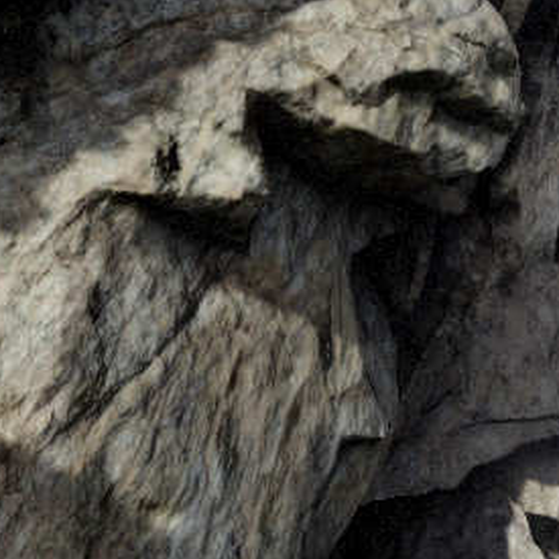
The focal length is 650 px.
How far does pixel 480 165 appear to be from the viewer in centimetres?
641

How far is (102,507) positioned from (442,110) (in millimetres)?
4425

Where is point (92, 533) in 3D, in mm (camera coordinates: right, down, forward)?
(-1022, 1329, 3876)

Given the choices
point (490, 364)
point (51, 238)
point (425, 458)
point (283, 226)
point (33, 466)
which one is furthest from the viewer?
point (490, 364)

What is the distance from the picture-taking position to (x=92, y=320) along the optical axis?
399 centimetres

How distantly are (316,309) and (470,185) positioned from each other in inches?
133

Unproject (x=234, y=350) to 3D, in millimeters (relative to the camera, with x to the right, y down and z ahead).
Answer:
(-326, 464, 4890)

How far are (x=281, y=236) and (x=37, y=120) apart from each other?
86.3 inches

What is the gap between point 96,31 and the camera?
4464 mm

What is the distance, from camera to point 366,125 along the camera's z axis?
5347mm

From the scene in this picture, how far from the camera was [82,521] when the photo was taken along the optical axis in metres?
3.82

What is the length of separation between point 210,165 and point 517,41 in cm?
608

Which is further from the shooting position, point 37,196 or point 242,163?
point 242,163

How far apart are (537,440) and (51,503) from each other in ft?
28.7

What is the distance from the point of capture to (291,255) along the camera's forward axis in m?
5.57

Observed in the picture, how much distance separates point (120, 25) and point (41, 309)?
2155 mm

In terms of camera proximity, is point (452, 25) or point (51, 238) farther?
point (452, 25)

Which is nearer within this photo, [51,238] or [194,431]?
[51,238]

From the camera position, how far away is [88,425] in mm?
3898

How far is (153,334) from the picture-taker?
430cm

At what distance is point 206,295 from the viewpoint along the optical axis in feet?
15.7

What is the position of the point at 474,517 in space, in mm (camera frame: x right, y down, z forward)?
(2705, 3161, 9815)

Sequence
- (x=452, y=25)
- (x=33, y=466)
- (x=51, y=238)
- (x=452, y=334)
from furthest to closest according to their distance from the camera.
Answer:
(x=452, y=334)
(x=452, y=25)
(x=51, y=238)
(x=33, y=466)
